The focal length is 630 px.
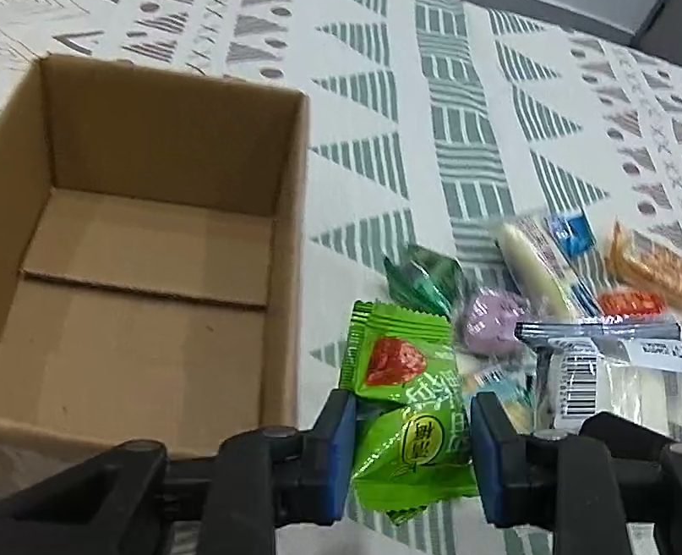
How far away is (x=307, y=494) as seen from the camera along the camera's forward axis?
101 mm

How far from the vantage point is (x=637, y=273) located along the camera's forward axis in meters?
0.420

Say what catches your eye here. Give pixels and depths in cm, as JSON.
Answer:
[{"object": "open cardboard box", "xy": [118, 250], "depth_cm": 33.6}, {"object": "green snack packet", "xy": [410, 403], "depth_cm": 14.3}, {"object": "green candy", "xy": [422, 276], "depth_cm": 35.2}]

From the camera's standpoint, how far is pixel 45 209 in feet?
1.118

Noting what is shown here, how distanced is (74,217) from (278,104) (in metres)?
0.138

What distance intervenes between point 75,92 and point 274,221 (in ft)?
0.455

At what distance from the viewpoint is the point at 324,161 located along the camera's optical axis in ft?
1.419

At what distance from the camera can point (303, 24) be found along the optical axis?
52.9 centimetres

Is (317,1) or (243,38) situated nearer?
(243,38)

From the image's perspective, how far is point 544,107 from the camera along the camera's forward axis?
21.13 inches

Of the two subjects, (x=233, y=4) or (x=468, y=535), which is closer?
(x=468, y=535)

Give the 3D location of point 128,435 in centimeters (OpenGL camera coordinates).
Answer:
(-10.1, -7.4, -27.8)

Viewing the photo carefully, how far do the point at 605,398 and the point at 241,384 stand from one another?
0.598 feet

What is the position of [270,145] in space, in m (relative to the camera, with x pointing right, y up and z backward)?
(-0.039, 0.071, -0.334)

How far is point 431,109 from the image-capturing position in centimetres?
49.8

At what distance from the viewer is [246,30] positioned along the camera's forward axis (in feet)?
1.652

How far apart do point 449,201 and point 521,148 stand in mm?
100

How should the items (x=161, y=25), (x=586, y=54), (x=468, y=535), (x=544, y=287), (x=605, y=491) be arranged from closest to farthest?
(x=605, y=491), (x=468, y=535), (x=544, y=287), (x=161, y=25), (x=586, y=54)
